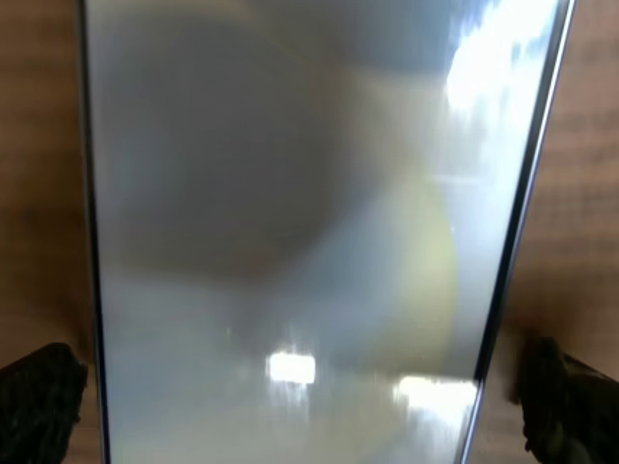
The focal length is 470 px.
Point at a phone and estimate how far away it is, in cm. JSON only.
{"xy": [318, 75], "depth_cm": 7.4}
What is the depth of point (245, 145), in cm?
7.8
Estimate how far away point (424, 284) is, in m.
0.084
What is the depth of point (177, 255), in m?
0.085
